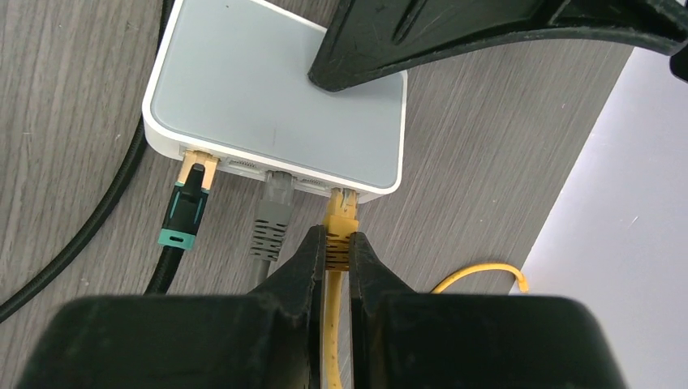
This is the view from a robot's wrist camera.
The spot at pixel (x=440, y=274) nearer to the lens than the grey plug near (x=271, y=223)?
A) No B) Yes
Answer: A)
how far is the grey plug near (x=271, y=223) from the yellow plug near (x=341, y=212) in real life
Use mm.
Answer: 30 mm
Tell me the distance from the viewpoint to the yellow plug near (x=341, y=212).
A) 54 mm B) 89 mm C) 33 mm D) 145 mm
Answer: D)
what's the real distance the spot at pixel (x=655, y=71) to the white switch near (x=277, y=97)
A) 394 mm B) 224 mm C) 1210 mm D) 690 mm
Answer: A)
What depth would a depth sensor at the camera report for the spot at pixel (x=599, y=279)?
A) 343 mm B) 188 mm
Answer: A)
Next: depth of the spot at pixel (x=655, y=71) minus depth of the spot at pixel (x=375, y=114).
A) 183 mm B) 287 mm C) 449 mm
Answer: A)
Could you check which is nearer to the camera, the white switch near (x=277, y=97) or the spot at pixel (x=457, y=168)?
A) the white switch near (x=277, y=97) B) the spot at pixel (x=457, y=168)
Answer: A)
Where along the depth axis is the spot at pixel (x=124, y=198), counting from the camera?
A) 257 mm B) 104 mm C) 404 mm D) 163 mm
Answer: D)
